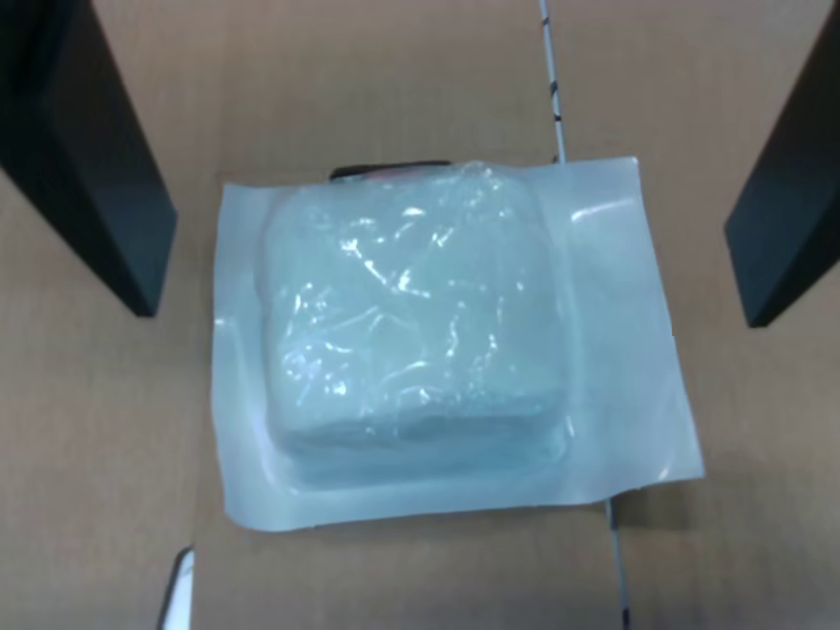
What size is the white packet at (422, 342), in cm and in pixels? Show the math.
Physical span ~ 9.0 cm
Edges: (212, 361), (669, 320)
Apparent span = sqrt((669 - 212)**2 + (361 - 320)**2) = 459 px
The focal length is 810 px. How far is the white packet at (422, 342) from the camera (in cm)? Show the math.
Distance = focal length * physical span / apparent span = 810 * 9.0 / 459 = 15.9 cm
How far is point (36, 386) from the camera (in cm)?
16.2
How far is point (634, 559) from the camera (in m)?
0.145
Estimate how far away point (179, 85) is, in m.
0.192
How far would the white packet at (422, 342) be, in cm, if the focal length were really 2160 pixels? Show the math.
Distance = focal length * physical span / apparent span = 2160 * 9.0 / 459 = 42.4 cm
